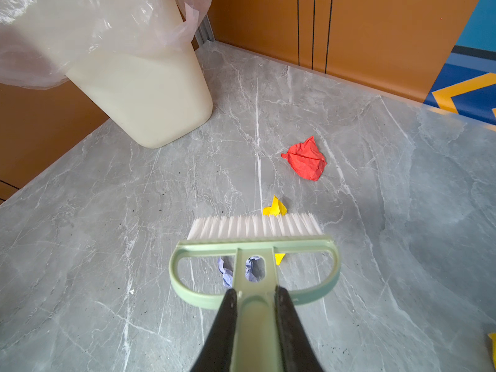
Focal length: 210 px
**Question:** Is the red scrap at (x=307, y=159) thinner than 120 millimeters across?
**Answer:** yes

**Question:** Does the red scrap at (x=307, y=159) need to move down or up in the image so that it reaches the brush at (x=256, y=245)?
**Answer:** down

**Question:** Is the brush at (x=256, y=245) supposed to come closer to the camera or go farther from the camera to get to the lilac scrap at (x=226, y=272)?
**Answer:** farther

